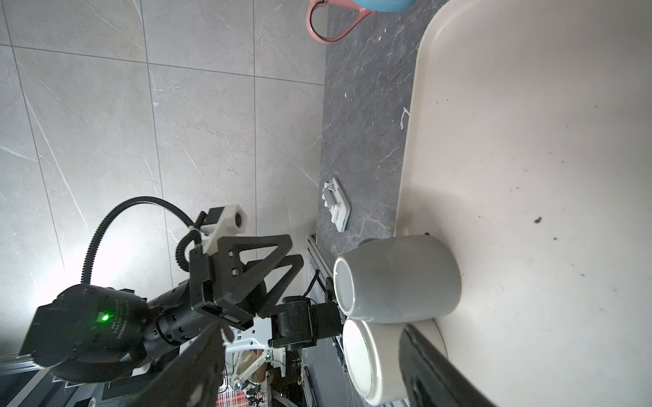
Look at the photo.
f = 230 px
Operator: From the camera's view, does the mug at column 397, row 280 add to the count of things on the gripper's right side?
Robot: yes
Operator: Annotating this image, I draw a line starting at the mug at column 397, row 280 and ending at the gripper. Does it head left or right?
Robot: left
